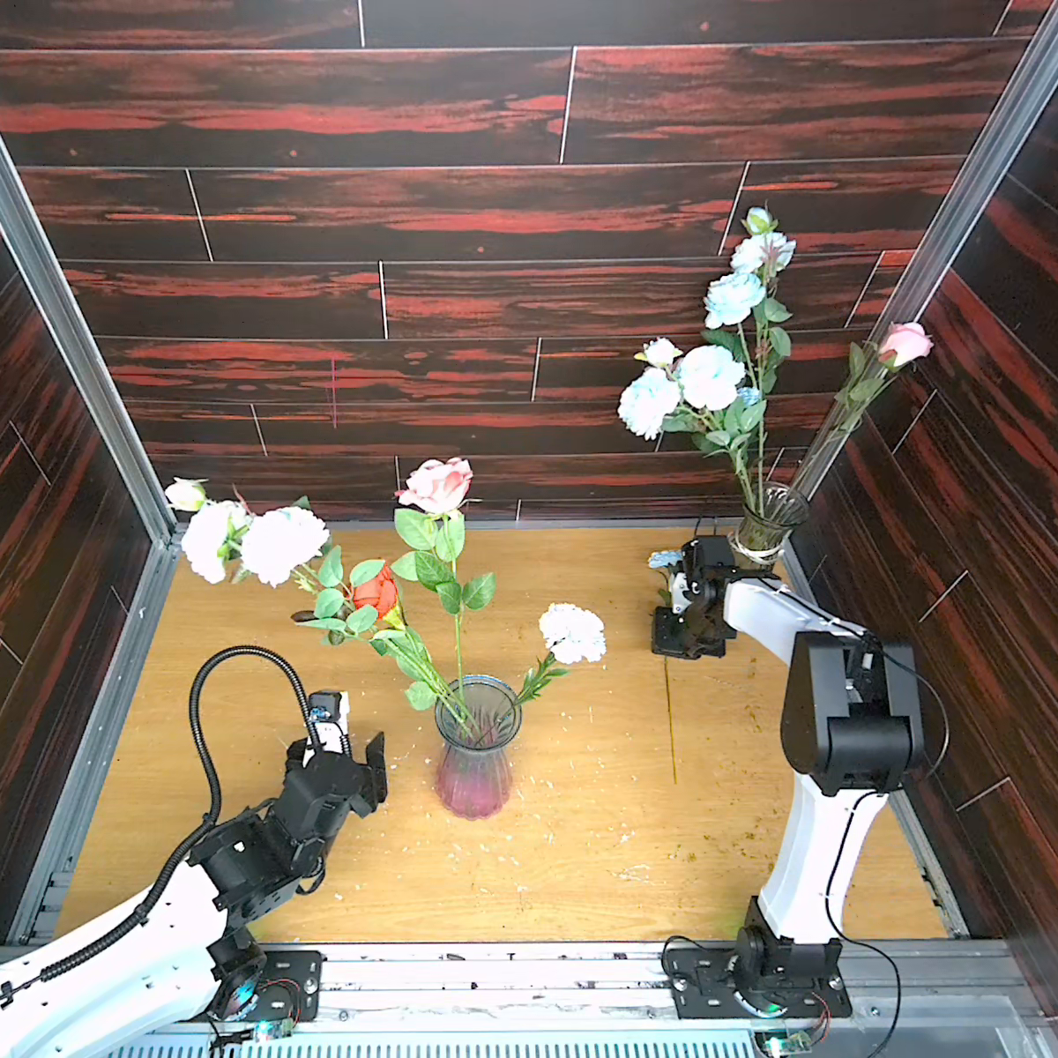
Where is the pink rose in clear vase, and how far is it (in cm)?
(899, 343), 86.4 cm
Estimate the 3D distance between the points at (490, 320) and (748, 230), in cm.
34.0
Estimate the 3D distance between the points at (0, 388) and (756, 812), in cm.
113.7
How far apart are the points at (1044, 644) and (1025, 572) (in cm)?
8.3
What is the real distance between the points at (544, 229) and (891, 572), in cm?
70.9
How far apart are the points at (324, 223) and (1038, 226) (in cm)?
83.0
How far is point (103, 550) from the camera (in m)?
1.054
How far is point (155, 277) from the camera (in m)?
0.887
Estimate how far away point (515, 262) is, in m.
0.862
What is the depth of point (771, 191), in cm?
80.5
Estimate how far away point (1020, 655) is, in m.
0.744
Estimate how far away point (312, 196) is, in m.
0.801
